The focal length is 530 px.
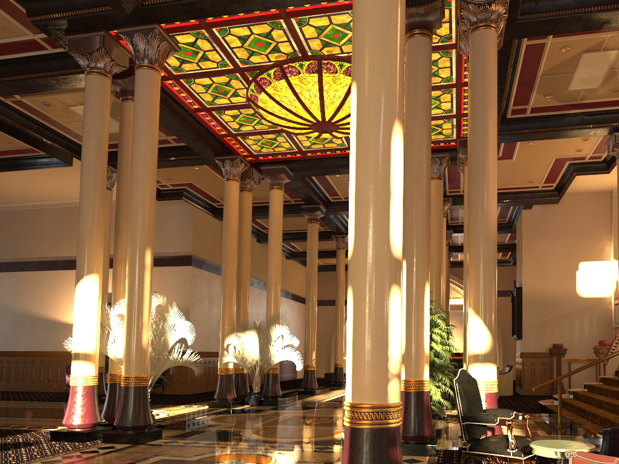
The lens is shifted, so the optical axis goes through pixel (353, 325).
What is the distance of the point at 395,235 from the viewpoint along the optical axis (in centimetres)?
327

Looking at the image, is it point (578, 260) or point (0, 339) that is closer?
point (578, 260)

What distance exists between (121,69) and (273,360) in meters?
6.68

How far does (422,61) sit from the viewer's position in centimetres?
675

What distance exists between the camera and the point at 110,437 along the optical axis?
7183mm

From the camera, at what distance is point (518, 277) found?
1765 cm

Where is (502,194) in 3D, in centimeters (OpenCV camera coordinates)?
(456, -398, 1600)

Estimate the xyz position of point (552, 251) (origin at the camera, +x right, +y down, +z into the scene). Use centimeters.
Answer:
(633, -233, 1657)

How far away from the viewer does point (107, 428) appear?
7.72m

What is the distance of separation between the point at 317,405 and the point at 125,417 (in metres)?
6.14

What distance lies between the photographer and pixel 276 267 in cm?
1295

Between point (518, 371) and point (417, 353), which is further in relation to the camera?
point (518, 371)

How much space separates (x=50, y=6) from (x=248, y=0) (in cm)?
287

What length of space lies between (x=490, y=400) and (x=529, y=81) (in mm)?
6405

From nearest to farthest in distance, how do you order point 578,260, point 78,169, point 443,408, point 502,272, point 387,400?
1. point 387,400
2. point 443,408
3. point 78,169
4. point 578,260
5. point 502,272

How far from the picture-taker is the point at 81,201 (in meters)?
7.63

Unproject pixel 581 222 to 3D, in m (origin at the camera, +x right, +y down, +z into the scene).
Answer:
(7.16, -3.24, 16.45)

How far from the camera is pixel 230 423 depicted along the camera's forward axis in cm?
930

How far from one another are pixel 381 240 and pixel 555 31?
634 centimetres

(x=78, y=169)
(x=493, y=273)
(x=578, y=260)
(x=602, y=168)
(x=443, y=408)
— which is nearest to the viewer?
(x=493, y=273)

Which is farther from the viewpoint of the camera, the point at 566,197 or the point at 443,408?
the point at 566,197

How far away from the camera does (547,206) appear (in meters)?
16.7

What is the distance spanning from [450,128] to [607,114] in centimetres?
315
